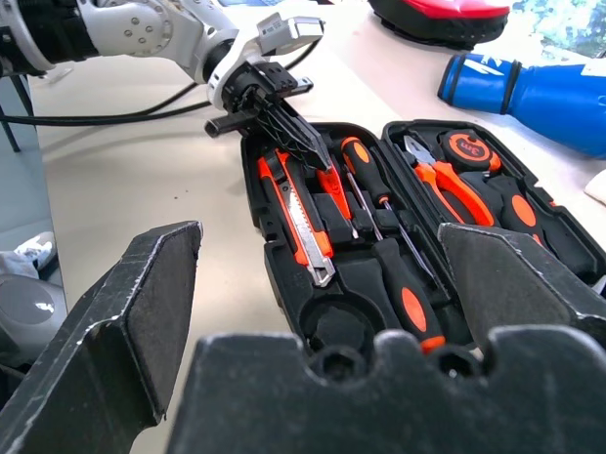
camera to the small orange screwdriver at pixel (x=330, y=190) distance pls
Roughly 30.3 cm.

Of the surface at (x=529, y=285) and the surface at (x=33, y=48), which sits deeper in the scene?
The surface at (x=33, y=48), I'd say.

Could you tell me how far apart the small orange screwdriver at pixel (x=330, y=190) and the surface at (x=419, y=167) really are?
I get 8.7 cm.

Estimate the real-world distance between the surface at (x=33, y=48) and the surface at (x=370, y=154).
Around 27.6 cm, point to point.

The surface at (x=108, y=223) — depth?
28.5 cm or so.

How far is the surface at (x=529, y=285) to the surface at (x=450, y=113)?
About 44.6 cm.

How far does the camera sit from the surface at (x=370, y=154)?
Close to 34.3 cm.

